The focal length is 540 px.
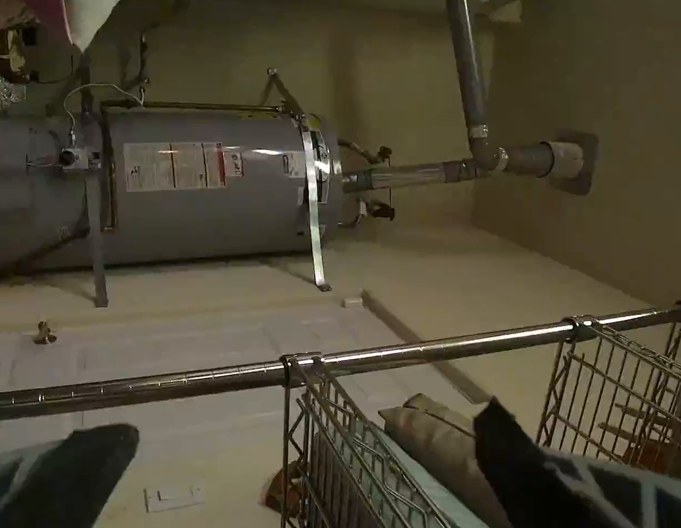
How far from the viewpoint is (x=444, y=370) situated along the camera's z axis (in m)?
1.604

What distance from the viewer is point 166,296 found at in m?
1.966

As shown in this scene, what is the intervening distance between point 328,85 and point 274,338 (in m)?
1.473

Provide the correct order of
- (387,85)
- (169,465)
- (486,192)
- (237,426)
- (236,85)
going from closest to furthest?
(169,465) → (237,426) → (236,85) → (387,85) → (486,192)

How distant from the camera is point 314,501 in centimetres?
55.6

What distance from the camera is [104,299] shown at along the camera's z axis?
1.843 meters

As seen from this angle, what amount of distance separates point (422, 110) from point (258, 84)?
2.982 ft

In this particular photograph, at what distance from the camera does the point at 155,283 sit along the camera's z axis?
2073 millimetres

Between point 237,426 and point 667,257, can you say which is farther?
point 667,257

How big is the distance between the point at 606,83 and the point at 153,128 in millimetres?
1931

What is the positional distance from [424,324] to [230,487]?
3.280ft

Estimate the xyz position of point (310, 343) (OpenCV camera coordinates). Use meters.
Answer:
(-0.092, 0.253, 1.734)

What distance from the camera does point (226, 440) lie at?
119.7 cm

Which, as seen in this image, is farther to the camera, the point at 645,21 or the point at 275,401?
the point at 645,21

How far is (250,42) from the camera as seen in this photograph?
2.463 m

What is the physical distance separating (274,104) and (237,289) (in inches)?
38.98

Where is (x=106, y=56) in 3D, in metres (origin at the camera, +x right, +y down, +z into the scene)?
(-0.998, -0.905, 2.221)

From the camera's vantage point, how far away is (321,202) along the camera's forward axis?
7.492ft

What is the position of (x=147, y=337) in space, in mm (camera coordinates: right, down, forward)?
(-618, 231, 1679)

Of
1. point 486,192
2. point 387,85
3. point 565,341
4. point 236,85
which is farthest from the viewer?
point 486,192

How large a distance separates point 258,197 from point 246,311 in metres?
0.503

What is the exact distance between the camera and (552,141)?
2.499m

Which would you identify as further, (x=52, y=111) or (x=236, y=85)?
(x=236, y=85)
